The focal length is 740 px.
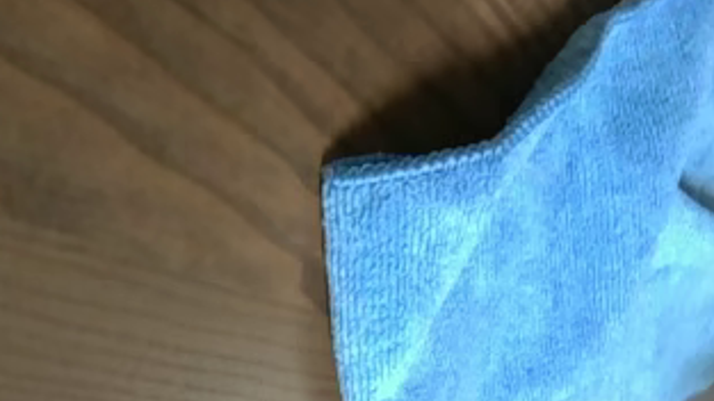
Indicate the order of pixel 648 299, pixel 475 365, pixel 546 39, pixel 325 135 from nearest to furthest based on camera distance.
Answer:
pixel 325 135
pixel 546 39
pixel 475 365
pixel 648 299

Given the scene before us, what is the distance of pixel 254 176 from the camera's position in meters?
0.163

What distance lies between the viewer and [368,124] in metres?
0.182

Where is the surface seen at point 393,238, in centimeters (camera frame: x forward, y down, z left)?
(18.4, 0.9, -0.8)

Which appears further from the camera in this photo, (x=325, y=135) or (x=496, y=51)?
(x=496, y=51)

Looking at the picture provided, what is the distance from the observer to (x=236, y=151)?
15.7 cm

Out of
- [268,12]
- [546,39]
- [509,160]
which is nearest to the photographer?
[268,12]

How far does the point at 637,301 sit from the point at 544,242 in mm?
77

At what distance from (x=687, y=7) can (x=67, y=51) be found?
191 millimetres

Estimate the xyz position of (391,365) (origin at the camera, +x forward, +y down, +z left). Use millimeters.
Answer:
(205, 46, -9)

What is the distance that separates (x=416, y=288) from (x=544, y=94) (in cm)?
6.2

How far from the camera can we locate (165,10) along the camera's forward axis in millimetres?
134

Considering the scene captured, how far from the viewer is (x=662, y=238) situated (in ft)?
0.941

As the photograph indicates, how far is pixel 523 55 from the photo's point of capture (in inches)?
8.48

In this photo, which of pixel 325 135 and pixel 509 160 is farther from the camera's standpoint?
pixel 509 160

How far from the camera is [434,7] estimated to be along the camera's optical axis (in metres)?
0.183

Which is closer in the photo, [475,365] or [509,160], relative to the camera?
[509,160]

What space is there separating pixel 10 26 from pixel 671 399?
14.70 inches

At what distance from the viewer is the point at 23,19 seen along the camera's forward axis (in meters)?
0.117

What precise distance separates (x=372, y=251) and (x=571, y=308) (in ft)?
0.380

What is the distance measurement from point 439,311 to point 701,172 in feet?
0.510

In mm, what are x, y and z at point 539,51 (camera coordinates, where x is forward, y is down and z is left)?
(220, -42, -50)

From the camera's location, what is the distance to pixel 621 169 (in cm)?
25.2
